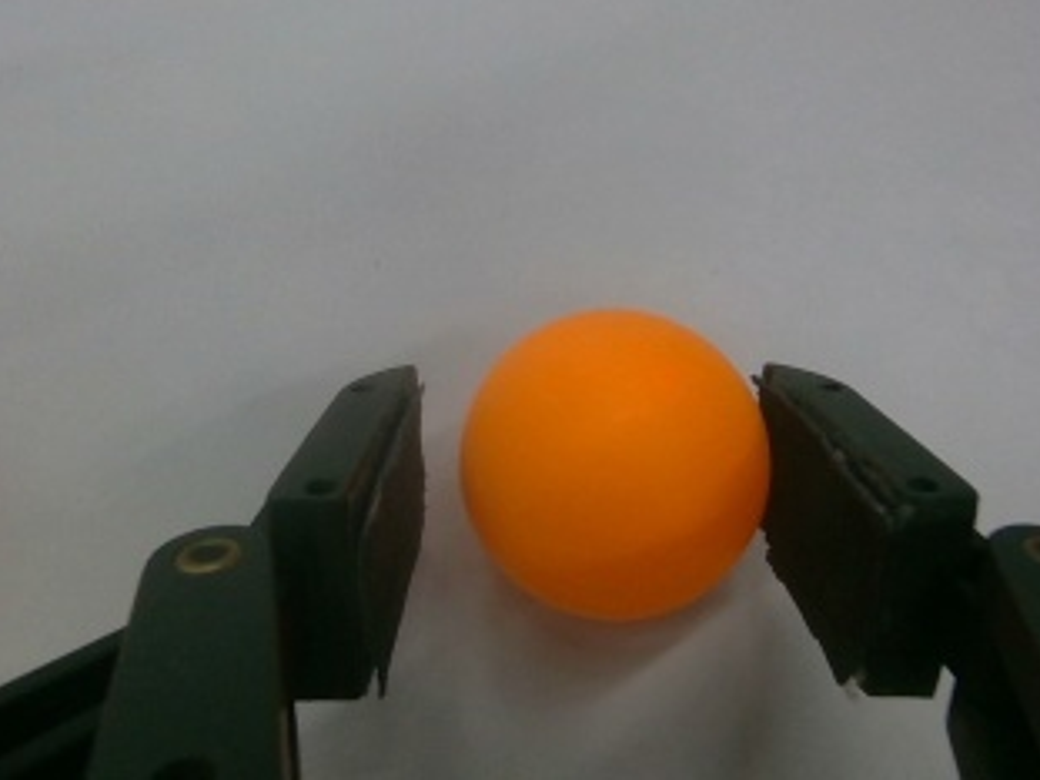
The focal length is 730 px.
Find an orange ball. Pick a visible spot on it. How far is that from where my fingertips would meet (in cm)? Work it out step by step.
Where the fingertips would meet: at (580, 426), depth ≈ 11.4 cm
Orange ball: at (613, 463), depth ≈ 7.3 cm
Forward = object depth - fingertip depth = 7.3 - 11.4 = -4.1 cm
Right of the fingertips ≈ 0.0 cm
Down from the fingertips ≈ 0.1 cm
Straight-line distance = sqrt(forward^2 + right^2 + down^2) = sqrt((-4.1)^2 + 0.0^2 + 0.1^2) = 4.1 cm
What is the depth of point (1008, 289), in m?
0.141
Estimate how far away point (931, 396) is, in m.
0.129
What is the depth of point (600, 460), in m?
0.073
